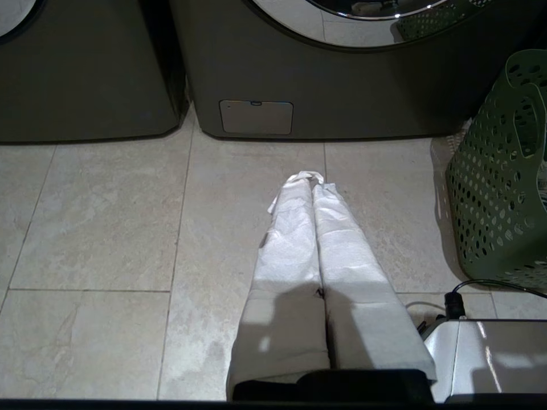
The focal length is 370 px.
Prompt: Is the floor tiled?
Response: Yes, the floor is covered in light beige tiles.

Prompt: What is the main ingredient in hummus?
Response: Chickpeas

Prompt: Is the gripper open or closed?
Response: The gripper is closed, with its two fingers together.

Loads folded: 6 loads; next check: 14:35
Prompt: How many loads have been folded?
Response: 6 loads

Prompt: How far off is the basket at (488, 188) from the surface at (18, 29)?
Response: I'd say 87.0 cm.

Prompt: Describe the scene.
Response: Two dark front-loading laundry machines stand side by side on a pale tiled floor. A green plastic basket with holes is on the right, near a silver object with a black cable. Two long fingers wrapped in white material reach in from the bottom.

